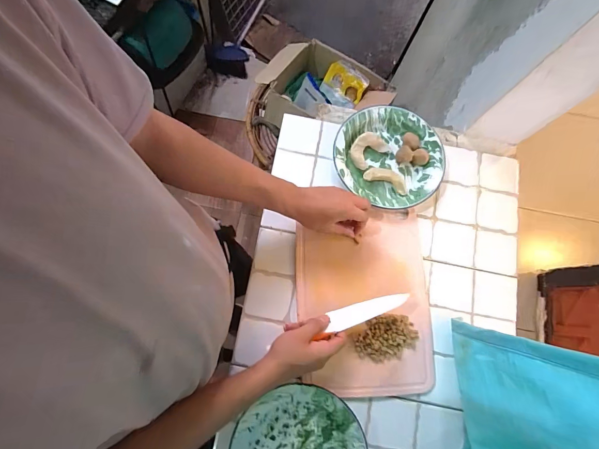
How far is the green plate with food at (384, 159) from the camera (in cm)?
62.6
